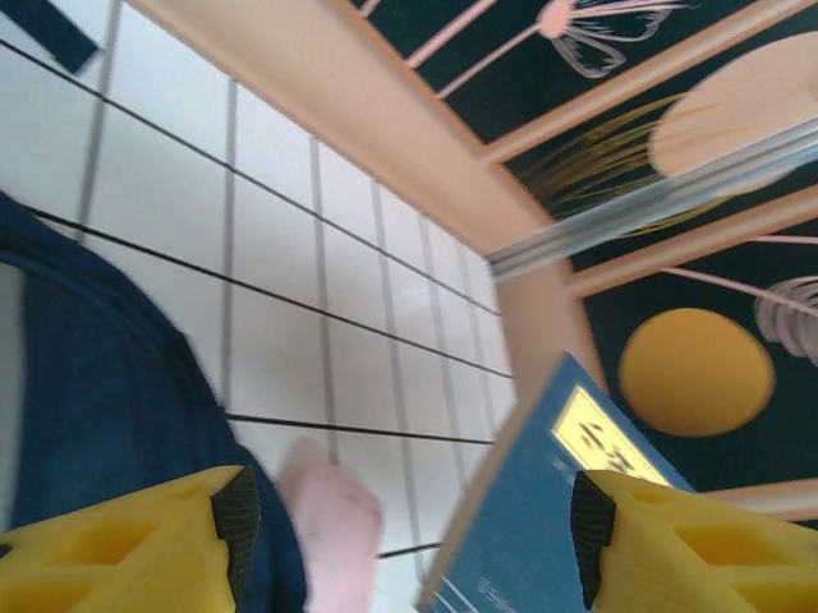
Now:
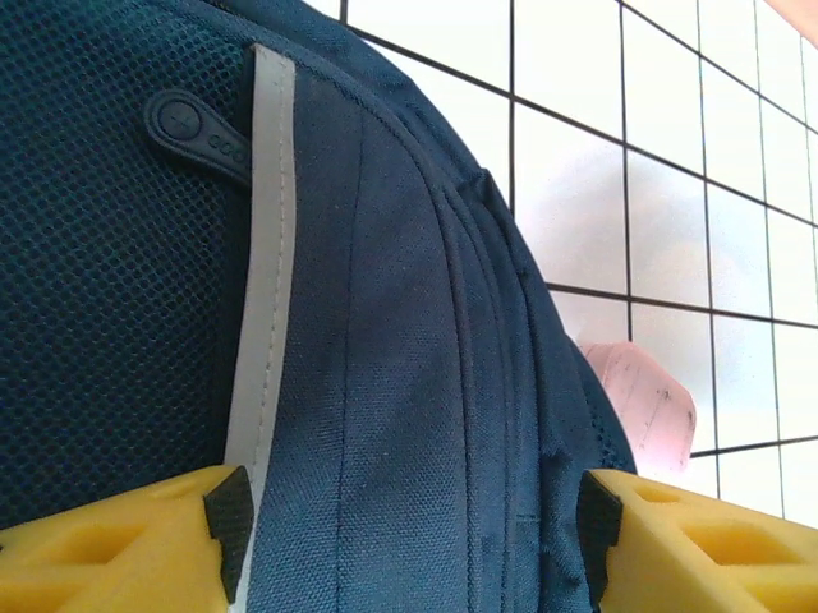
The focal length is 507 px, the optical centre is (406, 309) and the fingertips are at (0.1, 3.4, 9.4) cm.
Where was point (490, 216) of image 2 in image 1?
[182, 363]
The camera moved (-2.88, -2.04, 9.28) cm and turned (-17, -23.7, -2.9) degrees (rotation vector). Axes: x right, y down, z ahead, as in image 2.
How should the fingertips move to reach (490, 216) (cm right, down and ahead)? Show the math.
In image 1: (182, 363)
Lens distortion: small
Corrected for the turn = (182, 363) rotated by (17, 23.7, 2.9) degrees = (406, 205)
Shift in x = 406 - 490 = -84 px
Pixels from centre = 406 - 406 = 0 px
Depth = (focal length * move right - pixels from centre * move ahead) / shift = (507 * (-2.88) - 0 * 9.28) / (-84) = (-1460.16 - 0) / (-84) = -1460.16 / (-84) = 17.4 cm
Right of the camera = (x - centre x) * depth / focal length = (490 - 406) * 17.4 / 507 = 2.9 cm
Down from the camera = (y - centre y) * depth / focal length = (216 - 309) * 17.4 / 507 = -3.2 cm
Offset = (right, down, depth) - fingertips = (2.9, -3.2, 17.4) - (0.1, 3.4, 9.4) = (2.8, -6.6, 8.0) cm
Would closing now pinch that exact spot? no
